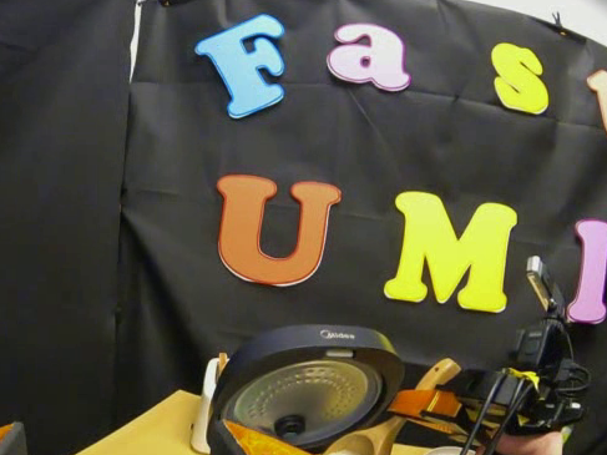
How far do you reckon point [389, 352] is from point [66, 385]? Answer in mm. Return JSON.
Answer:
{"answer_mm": 959}
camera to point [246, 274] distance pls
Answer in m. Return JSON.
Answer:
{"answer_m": 1.085}
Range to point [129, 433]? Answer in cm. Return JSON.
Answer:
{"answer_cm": 62.8}
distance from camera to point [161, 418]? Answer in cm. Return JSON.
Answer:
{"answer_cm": 72.4}
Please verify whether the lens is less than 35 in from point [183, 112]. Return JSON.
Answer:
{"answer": false}
